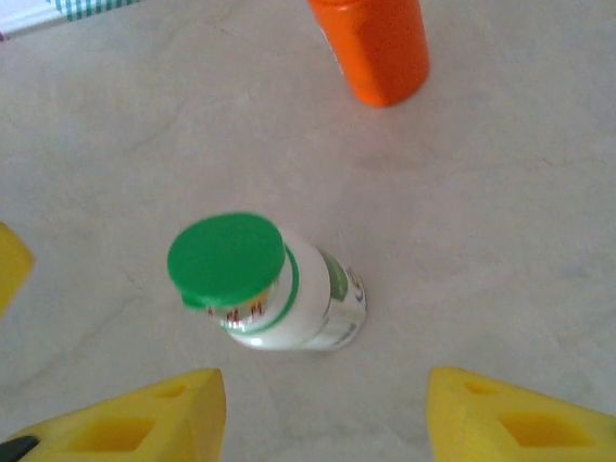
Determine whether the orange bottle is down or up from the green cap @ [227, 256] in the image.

up

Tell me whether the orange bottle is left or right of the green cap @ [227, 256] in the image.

right

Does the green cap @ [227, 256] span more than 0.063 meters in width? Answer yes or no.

No

